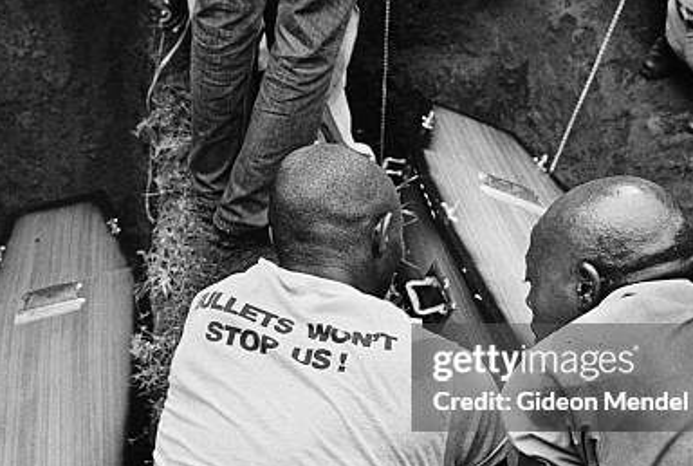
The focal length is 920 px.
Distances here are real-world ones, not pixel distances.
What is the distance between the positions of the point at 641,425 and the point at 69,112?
9.95 feet

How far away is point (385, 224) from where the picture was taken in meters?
2.07

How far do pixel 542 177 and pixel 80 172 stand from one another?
1985mm

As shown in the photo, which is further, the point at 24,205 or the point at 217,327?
the point at 24,205

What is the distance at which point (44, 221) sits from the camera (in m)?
3.71

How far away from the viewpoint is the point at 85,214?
3.71 m

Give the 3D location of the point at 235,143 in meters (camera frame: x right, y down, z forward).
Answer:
(-0.33, -0.26, 2.69)

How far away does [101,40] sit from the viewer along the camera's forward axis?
157 inches

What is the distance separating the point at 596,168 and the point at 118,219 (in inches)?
79.5

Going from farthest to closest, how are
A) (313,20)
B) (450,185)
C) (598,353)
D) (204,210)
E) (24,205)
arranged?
(24,205)
(450,185)
(204,210)
(313,20)
(598,353)

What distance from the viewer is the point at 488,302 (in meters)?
2.93

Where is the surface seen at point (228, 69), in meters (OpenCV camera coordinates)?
(-0.32, -0.44, 2.49)

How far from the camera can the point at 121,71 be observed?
13.0 ft

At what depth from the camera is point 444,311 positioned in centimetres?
287

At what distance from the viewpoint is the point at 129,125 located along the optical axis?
158 inches

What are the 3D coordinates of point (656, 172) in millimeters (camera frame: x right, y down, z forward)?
(1249, -243, 3773)

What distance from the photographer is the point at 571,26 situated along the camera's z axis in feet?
13.2

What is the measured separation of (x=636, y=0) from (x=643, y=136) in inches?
28.8

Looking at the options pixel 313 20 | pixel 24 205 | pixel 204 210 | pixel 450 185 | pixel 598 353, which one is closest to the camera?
pixel 598 353

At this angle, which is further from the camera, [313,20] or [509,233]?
[509,233]

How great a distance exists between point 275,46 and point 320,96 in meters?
0.18

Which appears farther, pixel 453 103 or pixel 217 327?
pixel 453 103

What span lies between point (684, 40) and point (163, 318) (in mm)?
2310
